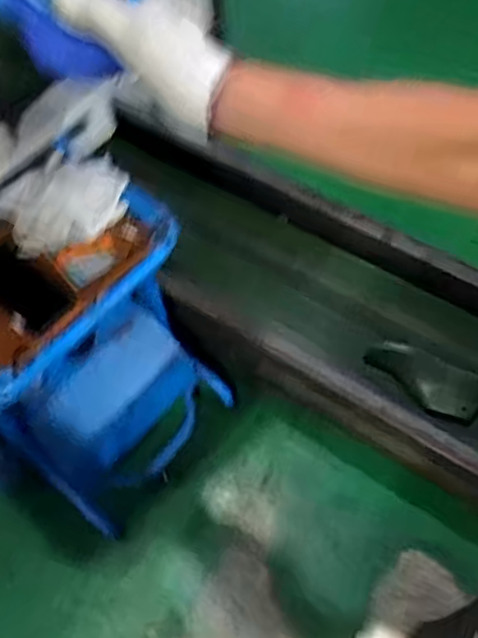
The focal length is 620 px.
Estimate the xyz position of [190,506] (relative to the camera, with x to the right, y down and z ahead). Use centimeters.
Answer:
(-10.5, 40.2, 136.4)

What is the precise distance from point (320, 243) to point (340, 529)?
63.7 centimetres

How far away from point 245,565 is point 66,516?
1.258 ft

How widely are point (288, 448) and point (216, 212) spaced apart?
57.7 centimetres

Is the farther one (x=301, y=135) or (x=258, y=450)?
(x=258, y=450)

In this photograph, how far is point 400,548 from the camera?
1.300 meters

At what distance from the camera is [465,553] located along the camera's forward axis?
1.279 meters

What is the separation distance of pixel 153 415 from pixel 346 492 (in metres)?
0.445

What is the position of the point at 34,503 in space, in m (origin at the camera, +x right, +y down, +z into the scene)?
(-0.429, 0.386, 1.327)

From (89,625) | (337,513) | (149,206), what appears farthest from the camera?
(337,513)

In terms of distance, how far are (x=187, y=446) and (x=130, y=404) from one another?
21.4 cm

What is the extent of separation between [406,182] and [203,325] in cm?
88.3

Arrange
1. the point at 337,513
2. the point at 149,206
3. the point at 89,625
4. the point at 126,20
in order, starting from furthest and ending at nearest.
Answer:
the point at 337,513
the point at 89,625
the point at 149,206
the point at 126,20

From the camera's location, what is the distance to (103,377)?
123.0 cm

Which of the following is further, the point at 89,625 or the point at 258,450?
the point at 258,450

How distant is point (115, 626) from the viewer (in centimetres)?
122.2

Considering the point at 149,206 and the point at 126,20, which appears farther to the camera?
the point at 149,206

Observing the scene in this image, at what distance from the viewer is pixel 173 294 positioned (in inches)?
50.74

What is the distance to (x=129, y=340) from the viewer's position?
1269mm

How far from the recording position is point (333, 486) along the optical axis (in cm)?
136.7

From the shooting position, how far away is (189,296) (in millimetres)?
1260

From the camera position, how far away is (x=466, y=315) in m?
1.338

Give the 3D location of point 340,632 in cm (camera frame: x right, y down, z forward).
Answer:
(19.3, 59.5, 122.5)
